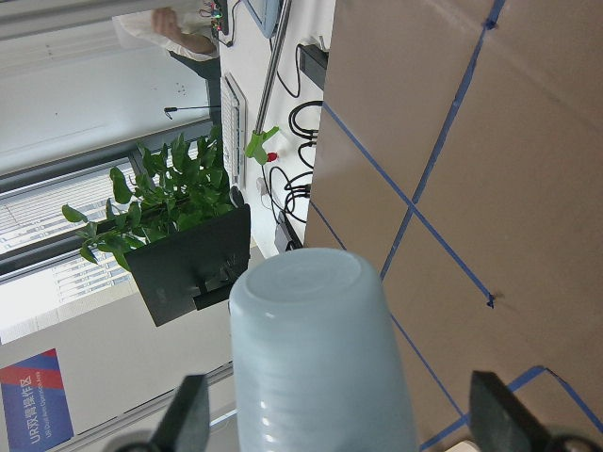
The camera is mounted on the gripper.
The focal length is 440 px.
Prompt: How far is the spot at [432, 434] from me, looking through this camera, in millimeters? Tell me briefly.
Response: The depth of the spot at [432, 434] is 773 millimeters.

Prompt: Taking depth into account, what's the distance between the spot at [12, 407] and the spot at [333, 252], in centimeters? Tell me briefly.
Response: The Euclidean distance from the spot at [12, 407] to the spot at [333, 252] measures 276.8 centimeters.

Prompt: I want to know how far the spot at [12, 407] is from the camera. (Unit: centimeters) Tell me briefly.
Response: From the viewpoint of this photo, the spot at [12, 407] is 227.5 centimeters away.

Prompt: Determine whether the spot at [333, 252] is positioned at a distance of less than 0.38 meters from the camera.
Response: Yes.

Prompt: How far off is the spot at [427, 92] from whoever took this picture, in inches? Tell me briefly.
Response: The distance between the lens and the spot at [427, 92] is 19.2 inches.

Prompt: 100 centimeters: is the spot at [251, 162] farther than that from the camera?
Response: Yes.

